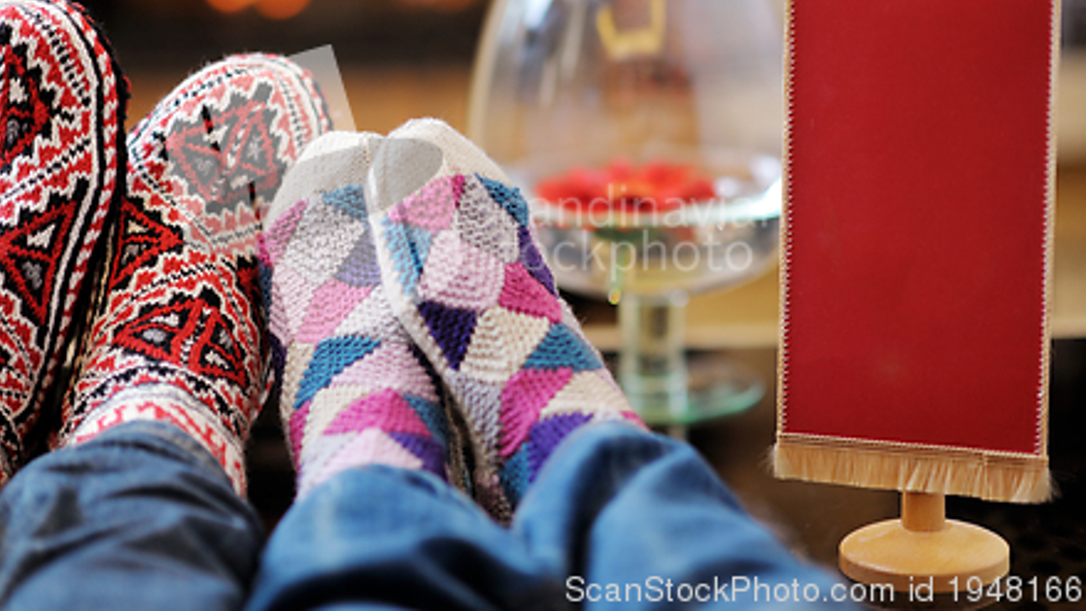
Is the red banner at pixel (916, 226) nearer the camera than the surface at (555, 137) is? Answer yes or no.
yes
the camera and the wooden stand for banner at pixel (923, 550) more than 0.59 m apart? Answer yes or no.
yes
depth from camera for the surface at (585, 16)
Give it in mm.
about 1138 mm
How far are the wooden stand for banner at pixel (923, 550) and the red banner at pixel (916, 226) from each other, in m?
about 0.161 m
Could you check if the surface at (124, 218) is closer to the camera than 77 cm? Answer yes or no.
no
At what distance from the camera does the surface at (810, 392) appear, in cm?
about 84.4 cm
